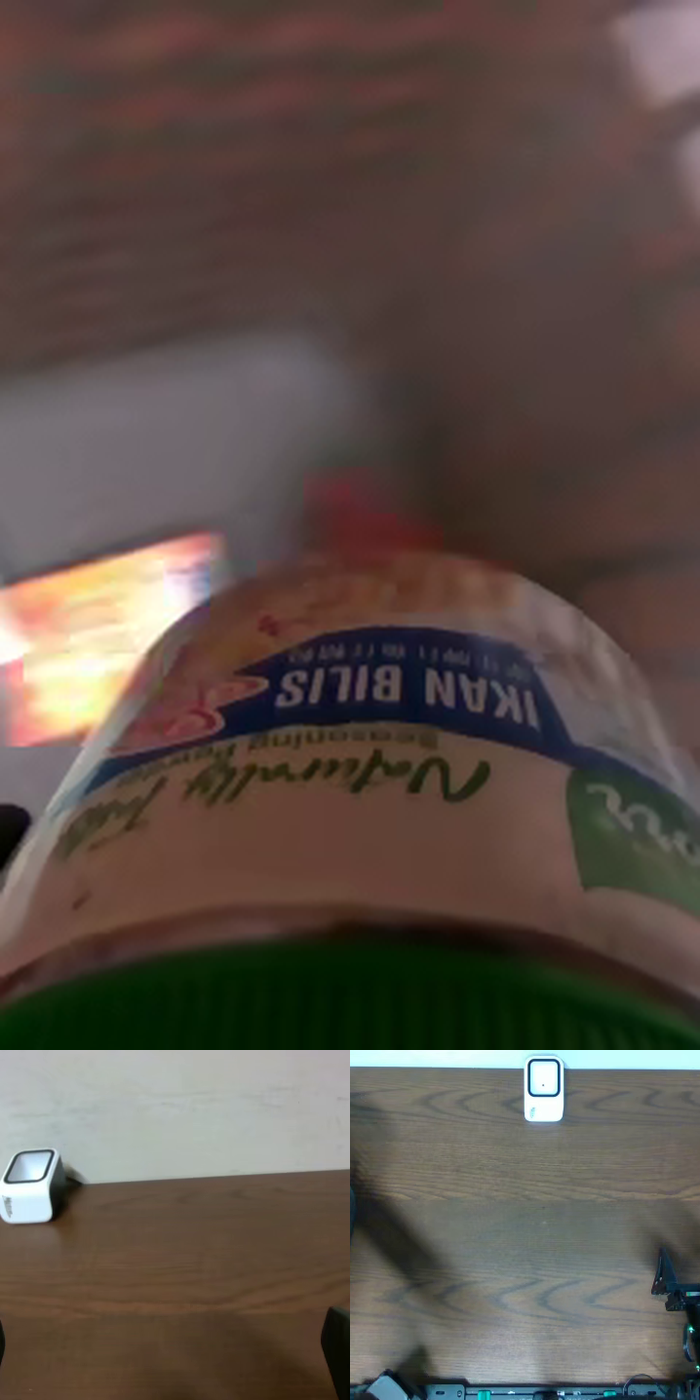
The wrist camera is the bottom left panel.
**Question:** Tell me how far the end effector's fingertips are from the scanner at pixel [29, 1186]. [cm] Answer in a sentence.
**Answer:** The scanner at pixel [29, 1186] is 44.2 centimeters away.

